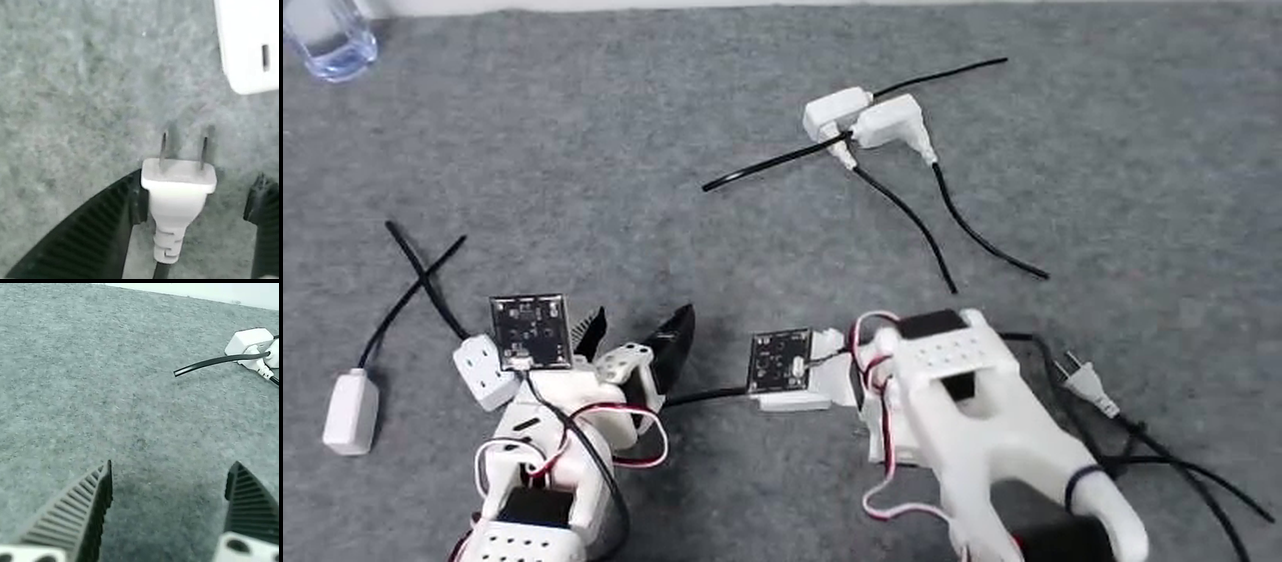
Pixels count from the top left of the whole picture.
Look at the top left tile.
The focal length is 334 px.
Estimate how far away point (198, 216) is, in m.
0.13
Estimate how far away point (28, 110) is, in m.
0.11
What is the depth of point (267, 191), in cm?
11.6
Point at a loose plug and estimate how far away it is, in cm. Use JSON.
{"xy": [178, 179], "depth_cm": 10.7}
